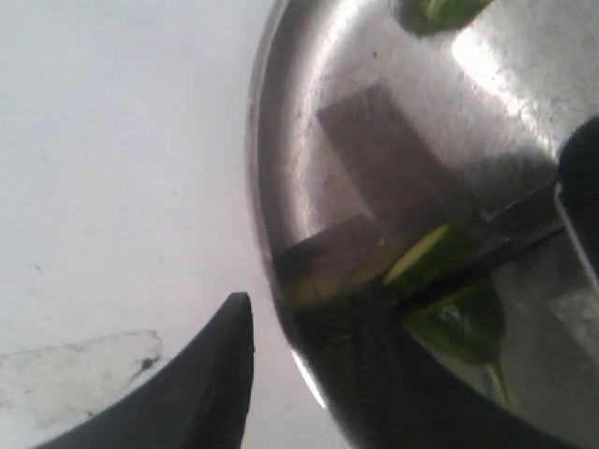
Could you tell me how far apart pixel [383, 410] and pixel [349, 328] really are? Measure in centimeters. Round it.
4 centimeters

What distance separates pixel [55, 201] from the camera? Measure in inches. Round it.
5 inches

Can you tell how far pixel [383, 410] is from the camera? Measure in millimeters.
85 millimeters

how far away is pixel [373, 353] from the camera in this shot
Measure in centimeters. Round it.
9 centimeters

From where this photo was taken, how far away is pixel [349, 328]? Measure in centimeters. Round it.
13 centimeters

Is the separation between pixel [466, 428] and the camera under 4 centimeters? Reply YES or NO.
NO

